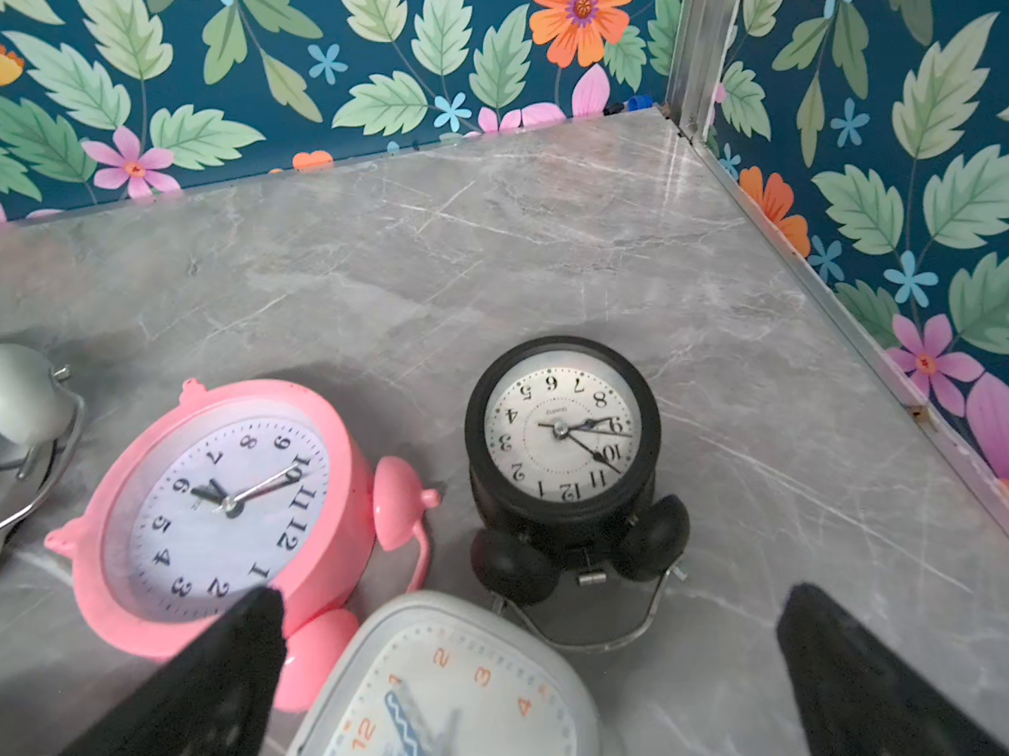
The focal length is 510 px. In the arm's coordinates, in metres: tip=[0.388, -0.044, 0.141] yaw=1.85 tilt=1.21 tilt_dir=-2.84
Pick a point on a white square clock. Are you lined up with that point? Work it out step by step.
White square clock: pixel (437, 699)
Going straight down, the gripper lands at: (531, 693)
Error right in the image ≈ -0.030 m
Error up in the image ≈ -0.002 m
Image right, in the arm's axes = (cos(yaw), sin(yaw)) = (cos(1.85), sin(1.85)) = (-0.276, 0.961)
Image up, in the arm's axes = (-sin(yaw), cos(yaw)) = (-0.961, -0.276)
Move = error right × image right + error up × image up = -0.030 × (-0.276, 0.961) + (-0.002) × (-0.961, -0.276) = (0.010, -0.028) m
Target = tip + move = (0.388, -0.044) + (0.010, -0.028) = (0.398, -0.072) m
Distance to move = √(0.010² + (-0.028)²) = 0.030 m
Lined up (within 0.02 m)? 0.030 ≥ 0.02, so no
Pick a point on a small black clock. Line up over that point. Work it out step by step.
Small black clock: pixel (564, 433)
Going straight down, the gripper lands at: (531, 693)
Error right in the image ≈ 0.014 m
Error up in the image ≈ 0.086 m
Image right, in the arm's axes = (cos(yaw), sin(yaw)) = (cos(1.85), sin(1.85)) = (-0.276, 0.961)
Image up, in the arm's axes = (-sin(yaw), cos(yaw)) = (-0.961, -0.276)
Move = error right × image right + error up × image up = 0.014 × (-0.276, 0.961) + 0.086 × (-0.961, -0.276) = (-0.087, -0.010) m
Target = tip + move = (0.388, -0.044) + (-0.087, -0.010) = (0.301, -0.054) m
Distance to move = √((-0.087)² + (-0.010)²) = 0.088 m
Lined up already (within 0.02 m)? 0.088 ≥ 0.02, so no
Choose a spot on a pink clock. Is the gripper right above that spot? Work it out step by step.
Pink clock: pixel (235, 504)
Going straight down, the gripper lands at: (531, 693)
Error right in the image ≈ -0.124 m
Error up in the image ≈ 0.062 m
Image right, in the arm's axes = (cos(yaw), sin(yaw)) = (cos(1.85), sin(1.85)) = (-0.276, 0.961)
Image up, in the arm's axes = (-sin(yaw), cos(yaw)) = (-0.961, -0.276)
Move = error right × image right + error up × image up = -0.124 × (-0.276, 0.961) + 0.062 × (-0.961, -0.276) = (-0.025, -0.136) m
Target = tip + move = (0.388, -0.044) + (-0.025, -0.136) = (0.363, -0.180) m
Distance to move = √((-0.025)² + (-0.136)²) = 0.138 m
Lined up (within 0.02 m)? 0.138 ≥ 0.02, so no
